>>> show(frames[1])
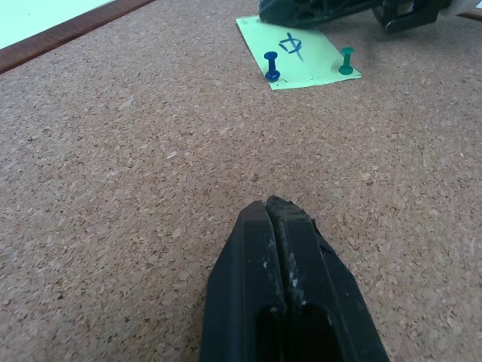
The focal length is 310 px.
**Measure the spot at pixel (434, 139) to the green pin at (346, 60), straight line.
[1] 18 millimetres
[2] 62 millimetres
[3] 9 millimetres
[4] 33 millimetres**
2

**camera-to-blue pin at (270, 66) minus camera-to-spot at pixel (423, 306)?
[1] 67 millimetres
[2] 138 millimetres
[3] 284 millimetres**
1

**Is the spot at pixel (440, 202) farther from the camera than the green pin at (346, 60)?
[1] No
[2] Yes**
1

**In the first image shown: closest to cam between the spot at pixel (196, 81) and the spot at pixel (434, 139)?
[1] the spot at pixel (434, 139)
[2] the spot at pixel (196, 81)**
1

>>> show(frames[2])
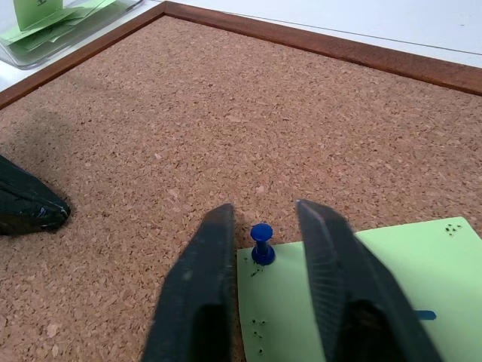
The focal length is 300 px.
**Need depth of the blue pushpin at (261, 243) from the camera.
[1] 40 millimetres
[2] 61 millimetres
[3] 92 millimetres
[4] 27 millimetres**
3

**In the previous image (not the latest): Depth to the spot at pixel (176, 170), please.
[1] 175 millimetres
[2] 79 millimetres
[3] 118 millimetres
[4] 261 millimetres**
3

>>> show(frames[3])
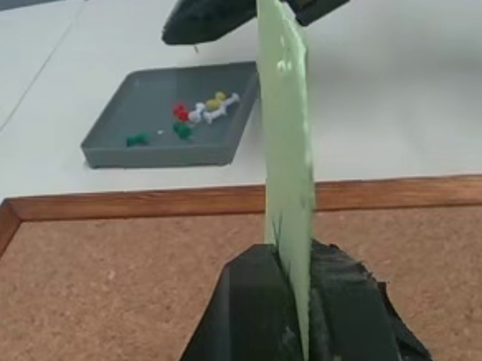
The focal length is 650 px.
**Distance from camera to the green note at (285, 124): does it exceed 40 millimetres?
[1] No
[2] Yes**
2

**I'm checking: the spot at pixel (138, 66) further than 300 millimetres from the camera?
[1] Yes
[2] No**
1

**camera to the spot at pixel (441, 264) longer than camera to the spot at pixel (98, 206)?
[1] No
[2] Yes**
1

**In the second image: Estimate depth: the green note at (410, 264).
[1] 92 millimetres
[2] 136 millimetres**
1

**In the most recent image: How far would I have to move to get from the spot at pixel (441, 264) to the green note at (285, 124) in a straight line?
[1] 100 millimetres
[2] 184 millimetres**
2

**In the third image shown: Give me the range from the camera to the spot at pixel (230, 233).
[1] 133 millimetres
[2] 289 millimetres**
2

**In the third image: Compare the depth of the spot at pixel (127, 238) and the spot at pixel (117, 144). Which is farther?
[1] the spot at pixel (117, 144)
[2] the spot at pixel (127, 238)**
1

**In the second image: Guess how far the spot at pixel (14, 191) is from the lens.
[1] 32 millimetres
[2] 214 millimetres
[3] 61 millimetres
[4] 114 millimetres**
4

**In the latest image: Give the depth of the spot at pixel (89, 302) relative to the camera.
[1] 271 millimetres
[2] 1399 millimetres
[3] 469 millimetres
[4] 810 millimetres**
1

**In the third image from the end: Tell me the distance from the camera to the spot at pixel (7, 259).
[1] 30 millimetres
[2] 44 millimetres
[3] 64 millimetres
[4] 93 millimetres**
4

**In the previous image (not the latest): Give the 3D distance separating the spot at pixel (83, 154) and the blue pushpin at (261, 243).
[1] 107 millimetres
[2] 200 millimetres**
1

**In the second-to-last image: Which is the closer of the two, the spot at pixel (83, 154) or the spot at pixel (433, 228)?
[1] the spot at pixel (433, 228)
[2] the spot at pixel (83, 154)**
1

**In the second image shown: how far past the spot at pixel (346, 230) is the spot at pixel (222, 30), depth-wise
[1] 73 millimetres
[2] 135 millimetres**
2

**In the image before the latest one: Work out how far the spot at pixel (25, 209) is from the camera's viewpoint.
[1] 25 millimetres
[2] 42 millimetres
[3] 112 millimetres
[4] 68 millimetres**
3

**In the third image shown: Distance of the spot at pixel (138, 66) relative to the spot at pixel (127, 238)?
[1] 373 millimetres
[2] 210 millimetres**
2

